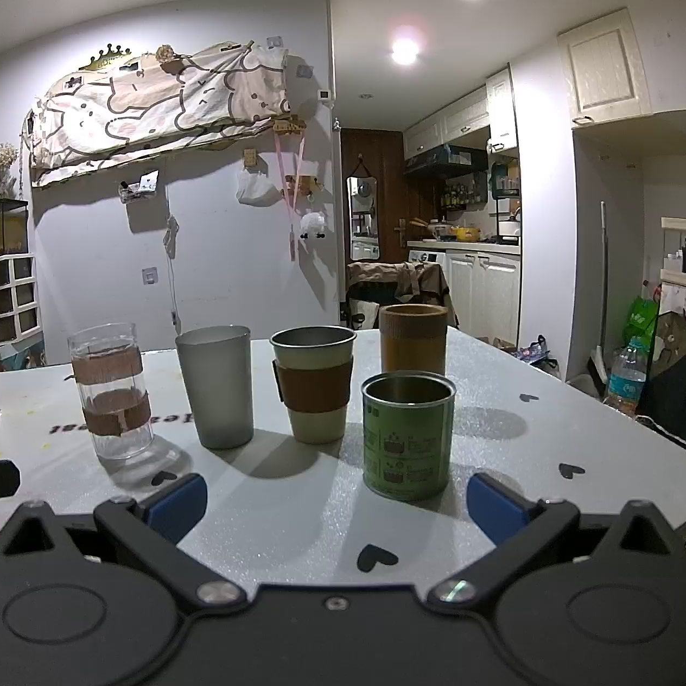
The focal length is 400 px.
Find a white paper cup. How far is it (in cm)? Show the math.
Location: (326, 427)
Edges: (313, 326), (313, 443)
Span in the image = 443 - 326 = 117 px
Real span ~ 12.0 cm
Depth = focal length * real span / span in the image = 400 * 12.0 / 117 = 41.0 cm
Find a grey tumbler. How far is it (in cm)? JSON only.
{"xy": [212, 356], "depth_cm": 35.5}
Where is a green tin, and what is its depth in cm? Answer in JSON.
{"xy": [408, 410], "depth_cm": 27.8}
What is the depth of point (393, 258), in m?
3.495
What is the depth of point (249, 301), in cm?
135.2
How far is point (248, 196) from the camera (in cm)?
123.5
